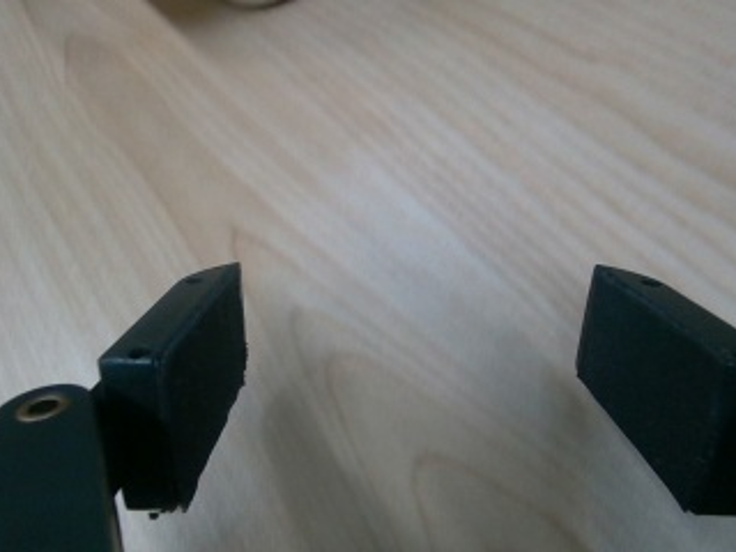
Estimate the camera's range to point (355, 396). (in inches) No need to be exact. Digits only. 4
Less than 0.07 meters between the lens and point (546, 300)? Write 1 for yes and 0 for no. 0
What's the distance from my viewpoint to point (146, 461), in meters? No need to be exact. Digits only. 0.07
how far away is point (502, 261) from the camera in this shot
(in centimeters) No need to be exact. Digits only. 13
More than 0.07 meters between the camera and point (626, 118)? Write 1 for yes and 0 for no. 1
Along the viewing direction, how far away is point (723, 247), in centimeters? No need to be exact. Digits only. 13
